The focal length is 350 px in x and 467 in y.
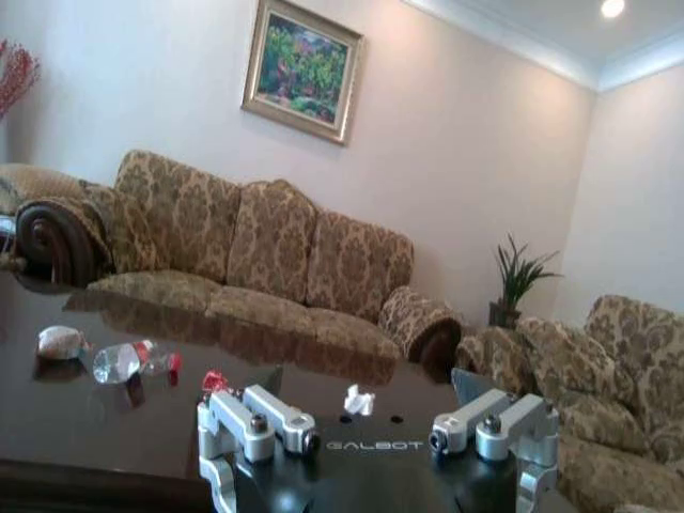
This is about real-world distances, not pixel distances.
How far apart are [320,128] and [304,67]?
0.351 metres

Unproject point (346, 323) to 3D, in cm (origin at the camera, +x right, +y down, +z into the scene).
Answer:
(0.0, 28.7, 210.6)

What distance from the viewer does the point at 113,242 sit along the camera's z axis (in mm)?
1729

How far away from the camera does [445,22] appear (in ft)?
9.223

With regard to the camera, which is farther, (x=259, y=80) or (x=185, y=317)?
(x=259, y=80)

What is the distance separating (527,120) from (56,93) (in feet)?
11.728

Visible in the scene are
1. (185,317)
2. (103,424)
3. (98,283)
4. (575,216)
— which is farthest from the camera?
(575,216)

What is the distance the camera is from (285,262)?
2.340 meters

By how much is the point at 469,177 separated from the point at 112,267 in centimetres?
257.7

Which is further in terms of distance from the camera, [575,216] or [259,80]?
[575,216]

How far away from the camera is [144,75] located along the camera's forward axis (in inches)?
94.20

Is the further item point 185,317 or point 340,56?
point 340,56

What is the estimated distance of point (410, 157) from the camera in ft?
9.264

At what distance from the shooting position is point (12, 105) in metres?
2.159

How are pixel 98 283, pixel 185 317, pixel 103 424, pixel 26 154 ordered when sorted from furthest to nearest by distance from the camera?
1. pixel 26 154
2. pixel 98 283
3. pixel 185 317
4. pixel 103 424

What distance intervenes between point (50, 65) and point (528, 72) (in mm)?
3594

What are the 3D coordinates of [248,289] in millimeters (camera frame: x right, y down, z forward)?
(-638, 142, 2257)

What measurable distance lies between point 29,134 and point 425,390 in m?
2.762

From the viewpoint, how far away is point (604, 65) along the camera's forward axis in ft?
9.936

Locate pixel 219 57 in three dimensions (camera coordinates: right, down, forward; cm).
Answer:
(-91.1, -108.6, 248.1)

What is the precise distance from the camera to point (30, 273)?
62.49 inches

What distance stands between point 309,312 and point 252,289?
395 millimetres

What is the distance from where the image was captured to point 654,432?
1.486 meters
